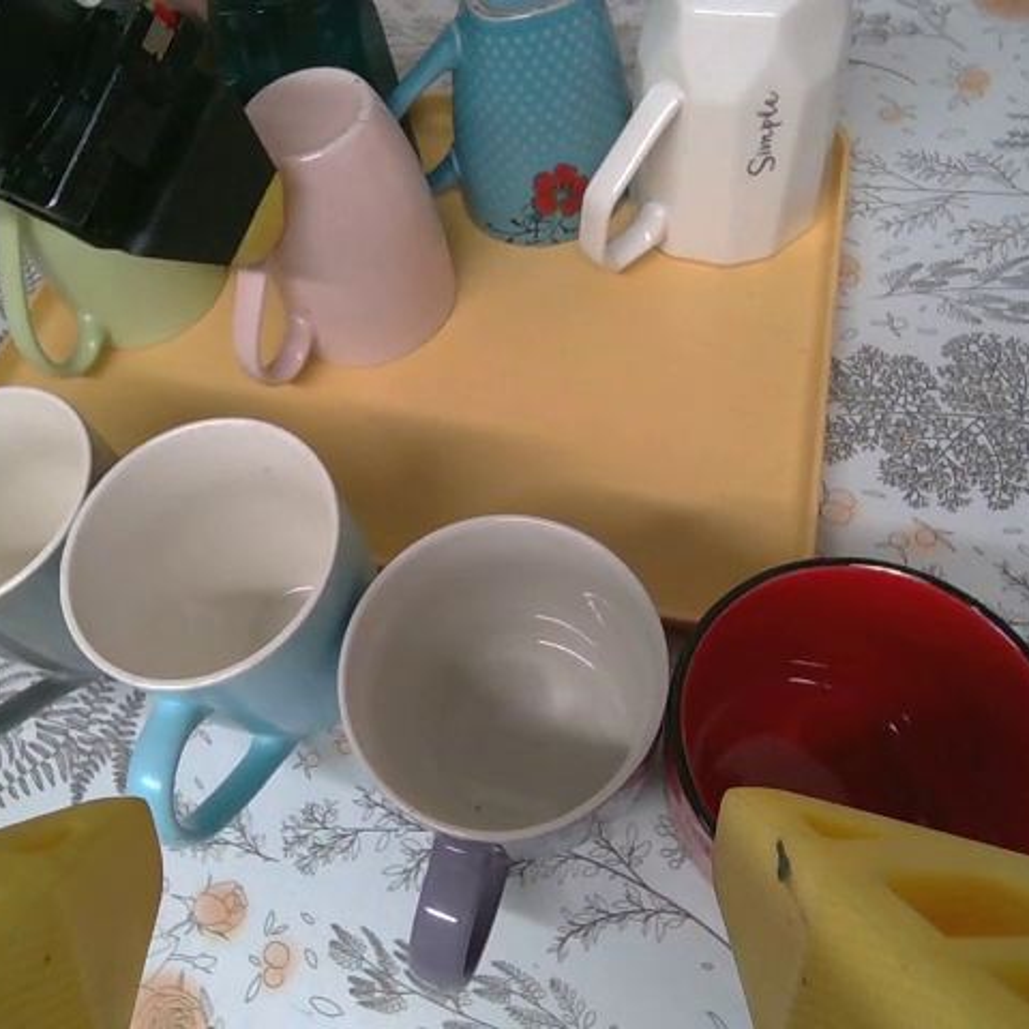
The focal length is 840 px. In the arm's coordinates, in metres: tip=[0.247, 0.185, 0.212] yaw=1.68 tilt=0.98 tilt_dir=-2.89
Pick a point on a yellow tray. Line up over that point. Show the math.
Yellow tray: pixel (592, 408)
Going straight down, the gripper lands at: (562, 935)
Gap right in the image ≈ 0.030 m
Gap up in the image ≈ 0.195 m
Image right, in the arm's axes = (cos(yaw), sin(yaw)) = (cos(1.68), sin(1.68)) = (-0.109, 0.994)
Image up, in the arm's axes = (-sin(yaw), cos(yaw)) = (-0.994, -0.109)
Move = gap right × image right + gap up × image up = 0.030 × (-0.109, 0.994) + 0.195 × (-0.994, -0.109) = (-0.197, 0.009) m
Goal = tip + move = (0.247, 0.185) + (-0.197, 0.009) = (0.050, 0.194) m
Distance to move = √((-0.197)² + 0.009²) = 0.197 m
Already lined up (within 0.02 m)? 0.197 ≥ 0.02, so no
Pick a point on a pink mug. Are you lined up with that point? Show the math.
Pink mug: pixel (356, 215)
Going straight down, the gripper lands at: (562, 935)
Gap right in the image ≈ -0.050 m
Gap up in the image ≈ 0.242 m
Image right, in the arm's axes = (cos(yaw), sin(yaw)) = (cos(1.68), sin(1.68)) = (-0.109, 0.994)
Image up, in the arm's axes = (-sin(yaw), cos(yaw)) = (-0.994, -0.109)
Move = gap right × image right + gap up × image up = -0.050 × (-0.109, 0.994) + 0.242 × (-0.994, -0.109) = (-0.235, -0.076) m
Goal = tip + move = (0.247, 0.185) + (-0.235, -0.076) = (0.012, 0.109) m
Distance to move = √((-0.235)² + (-0.076)²) = 0.247 m
Lined up (within 0.02 m)? 0.247 ≥ 0.02, so no
